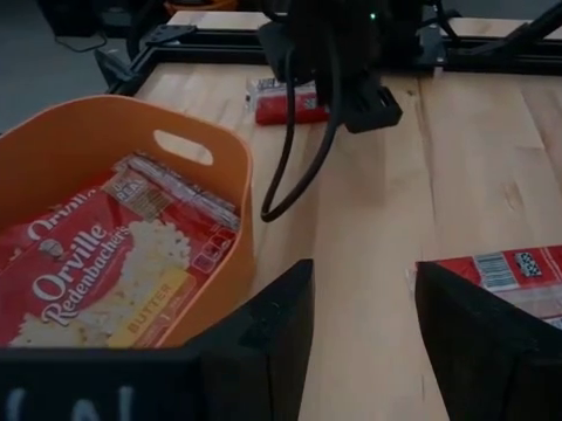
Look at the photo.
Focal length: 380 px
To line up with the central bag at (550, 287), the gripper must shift right.
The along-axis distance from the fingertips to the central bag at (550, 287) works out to 6.8 inches.
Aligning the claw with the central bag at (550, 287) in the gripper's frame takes 6.5 inches to the right and 4.2 inches down.
